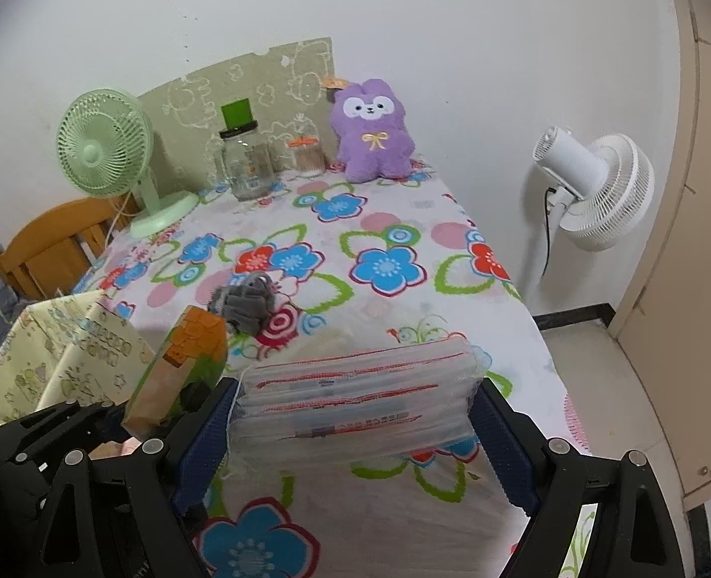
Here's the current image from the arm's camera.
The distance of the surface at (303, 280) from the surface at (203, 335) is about eight inches.
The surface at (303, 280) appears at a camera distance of thirteen inches.
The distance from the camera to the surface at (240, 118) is eighteen inches.
